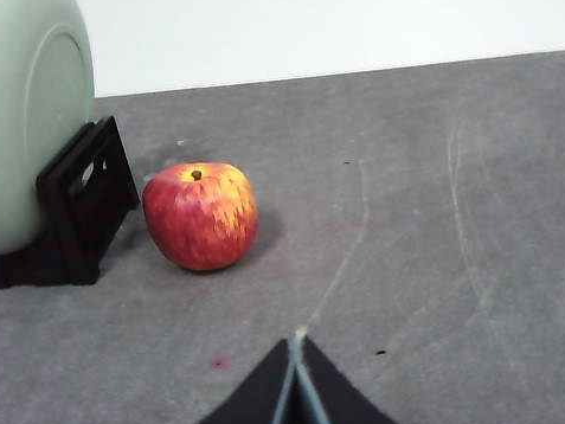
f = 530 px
> hey, in this photo is the plate at <15, 71> on the left or right side of the apple?
Left
> If you start at the apple and move toward the plate at <15, 71> in the picture, do you go down or up?
Up
